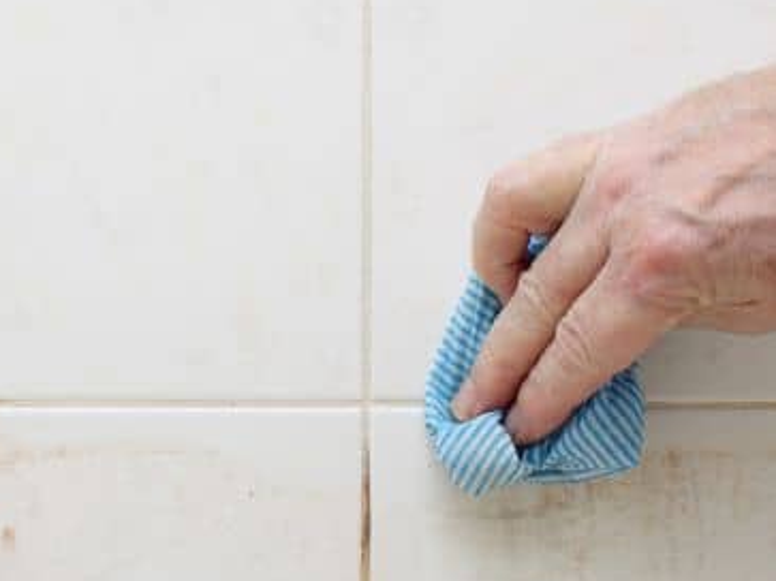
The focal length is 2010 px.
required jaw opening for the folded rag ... 7.7 cm
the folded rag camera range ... 68.7 cm
